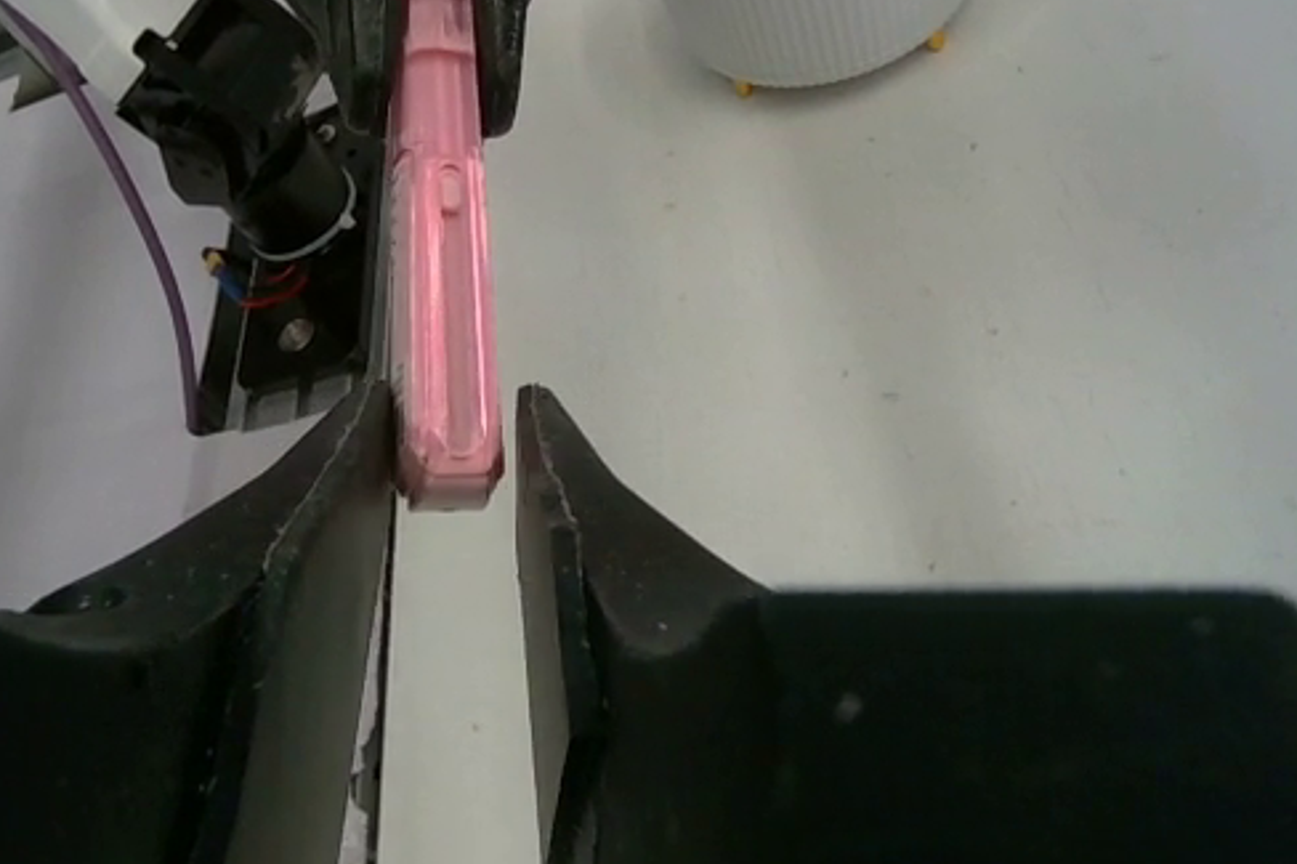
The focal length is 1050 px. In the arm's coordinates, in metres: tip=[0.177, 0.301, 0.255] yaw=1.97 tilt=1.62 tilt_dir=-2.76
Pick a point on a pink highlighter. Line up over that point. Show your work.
Pink highlighter: pixel (439, 248)
Spot straight below the gripper: (453, 407)
Offset right in the image ≈ 0.007 m
Offset up in the image ≈ 0.009 m
Image right, in the arm's axes = (cos(yaw), sin(yaw)) = (cos(1.97), sin(1.97)) = (-0.389, 0.921)
Image up, in the arm's axes = (-sin(yaw), cos(yaw)) = (-0.921, -0.389)
Move = offset right · image right + offset up · image up = 0.007 · (-0.389, 0.921) + 0.009 · (-0.921, -0.389) = (-0.011, 0.003) m
Target = tip + move = (0.177, 0.301) + (-0.011, 0.003) = (0.166, 0.304) m
Distance to move = √((-0.011)² + 0.003²) = 0.011 m
Lined up to begin with (within 0.02 m)? 0.011 < 0.02, so yes
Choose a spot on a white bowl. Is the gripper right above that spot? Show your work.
White bowl: pixel (811, 11)
Spot straight below the gripper: (453, 407)
Offset right in the image ≈ 0.084 m
Offset up in the image ≈ 0.291 m
Image right, in the arm's axes = (cos(yaw), sin(yaw)) = (cos(1.97), sin(1.97)) = (-0.389, 0.921)
Image up, in the arm's axes = (-sin(yaw), cos(yaw)) = (-0.921, -0.389)
Move = offset right · image right + offset up · image up = 0.084 · (-0.389, 0.921) + 0.291 · (-0.921, -0.389) = (-0.301, -0.036) m
Target = tip + move = (0.177, 0.301) + (-0.301, -0.036) = (-0.124, 0.265) m
Distance to move = √((-0.301)² + (-0.036)²) = 0.303 m
Lined up (within 0.02 m)? 0.303 ≥ 0.02, so no
